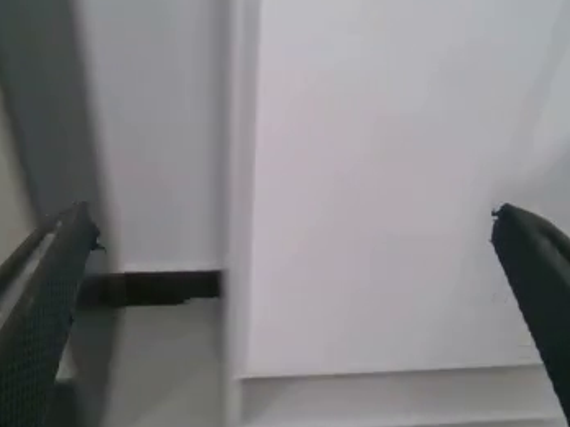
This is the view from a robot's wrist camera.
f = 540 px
Question: Please tell me the depth of point x=338, y=174 as seen from the camera. Use cm.
Answer: 43.8

Question: How distant is point x=235, y=332 from point x=310, y=169? Use cm.
Answer: 20.1

Question: From the camera, how far is point x=74, y=95? Use cm.
Answer: 54.6

Question: Say the depth of point x=310, y=169. Use cm.
Answer: 43.2

Question: Depth to point x=370, y=418, please. Use cm.
Answer: 66.3

Question: Check whether the distance from the camera to point x=235, y=332 exceeds 20 cm.
Answer: yes

